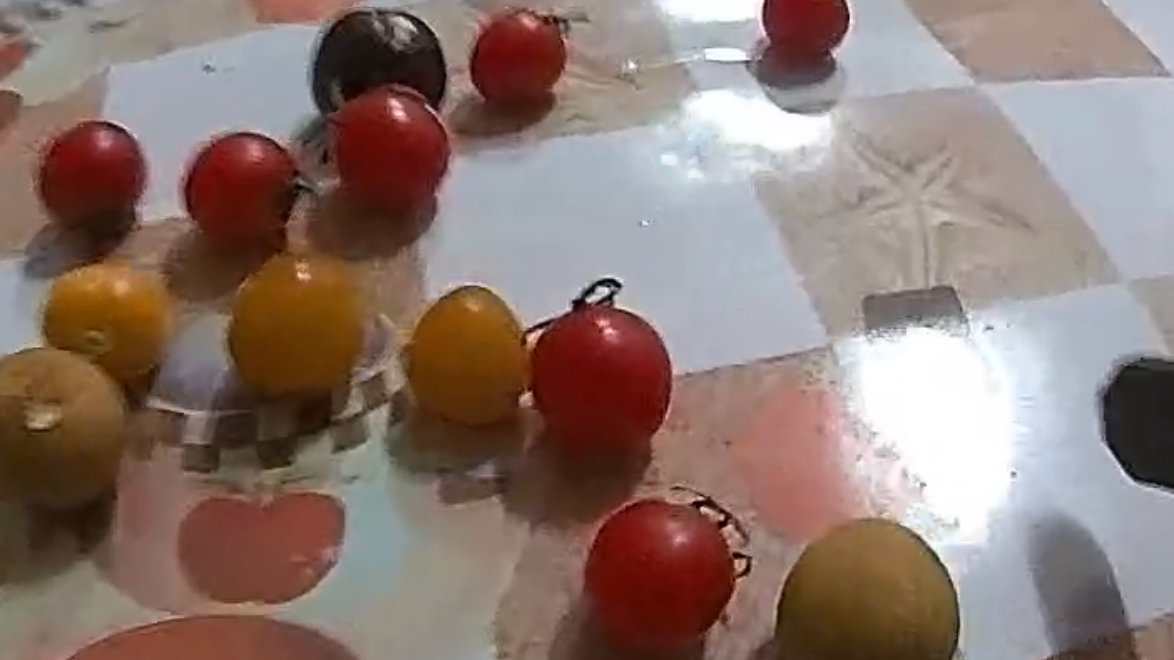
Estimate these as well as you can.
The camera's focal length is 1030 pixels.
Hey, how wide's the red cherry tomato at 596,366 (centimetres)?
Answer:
2.1
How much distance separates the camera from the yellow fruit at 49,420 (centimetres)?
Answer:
14.4
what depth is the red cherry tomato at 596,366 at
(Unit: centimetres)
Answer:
14.4
